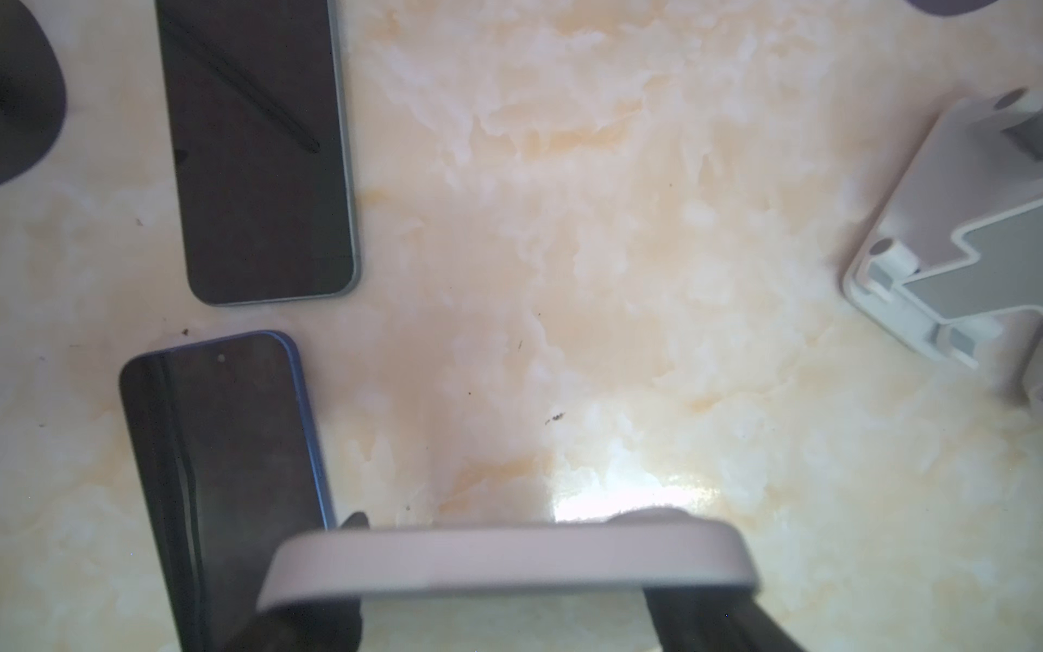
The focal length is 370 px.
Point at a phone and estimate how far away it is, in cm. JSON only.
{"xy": [215, 399], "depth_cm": 15.4}
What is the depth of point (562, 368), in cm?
17.2
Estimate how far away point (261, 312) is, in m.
0.163
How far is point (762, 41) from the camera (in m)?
0.177
